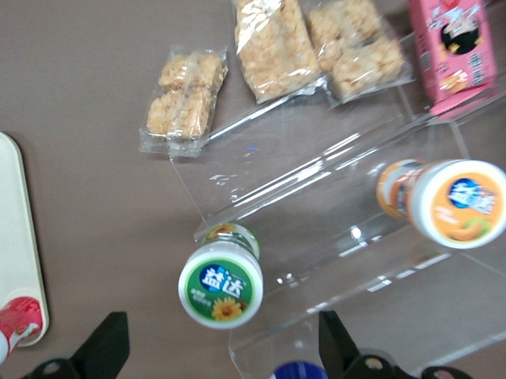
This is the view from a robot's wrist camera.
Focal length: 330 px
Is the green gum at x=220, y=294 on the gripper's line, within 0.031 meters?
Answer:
yes
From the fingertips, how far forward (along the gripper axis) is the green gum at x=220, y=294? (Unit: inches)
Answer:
2 inches
